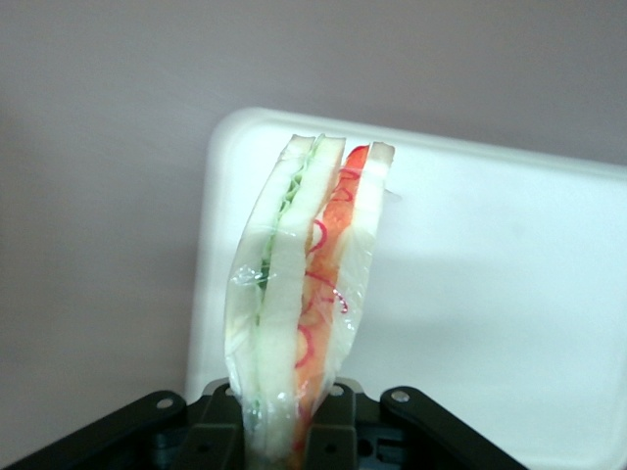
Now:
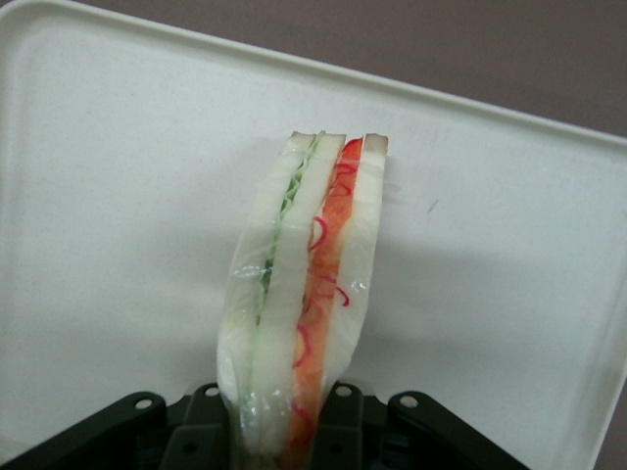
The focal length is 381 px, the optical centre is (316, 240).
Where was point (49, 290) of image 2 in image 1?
hidden
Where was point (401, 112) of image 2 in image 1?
[499, 171]
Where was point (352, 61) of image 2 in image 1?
[465, 139]
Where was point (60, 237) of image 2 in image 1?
hidden
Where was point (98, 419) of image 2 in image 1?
on the gripper
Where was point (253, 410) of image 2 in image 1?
moved
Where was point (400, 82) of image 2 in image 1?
[498, 152]
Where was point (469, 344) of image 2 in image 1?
[552, 328]
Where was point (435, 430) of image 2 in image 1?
on the gripper
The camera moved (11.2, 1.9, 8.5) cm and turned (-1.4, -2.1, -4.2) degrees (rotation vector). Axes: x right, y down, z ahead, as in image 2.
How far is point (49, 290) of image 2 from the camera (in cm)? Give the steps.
In image 1: hidden, so can't triangulate
Depth by eye ~ 21.0 cm
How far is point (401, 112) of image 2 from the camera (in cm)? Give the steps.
In image 1: (499, 171)
Lens distortion: small
With the camera's turn undone = (499, 171) rotated by (1.4, 2.1, 4.2) degrees = (522, 174)
Shift in x = 522 - 401 = 121 px
Pixels from centre = 522 - 316 = 206 px
Depth = (focal length * move right - pixels from centre * move ahead) / shift = (381 * 11.2 - 206 * 8.5) / 121 = (4267.2 - 1751) / 121 = 2516.2 / 121 = 20.8 cm
